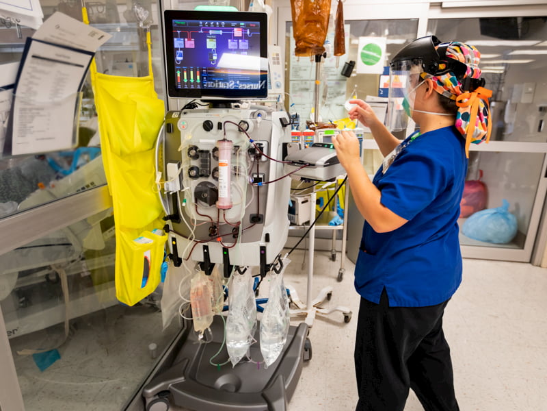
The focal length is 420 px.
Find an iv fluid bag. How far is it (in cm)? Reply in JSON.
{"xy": [275, 317], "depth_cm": 168.6}
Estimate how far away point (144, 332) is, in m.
1.891
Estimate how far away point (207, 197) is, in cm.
143.3
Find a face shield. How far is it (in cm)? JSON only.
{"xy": [403, 94], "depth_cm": 136.1}
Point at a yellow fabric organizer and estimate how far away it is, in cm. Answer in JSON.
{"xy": [132, 175], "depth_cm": 144.5}
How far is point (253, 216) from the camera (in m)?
1.490
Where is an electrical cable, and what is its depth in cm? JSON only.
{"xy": [318, 216], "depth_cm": 179.2}
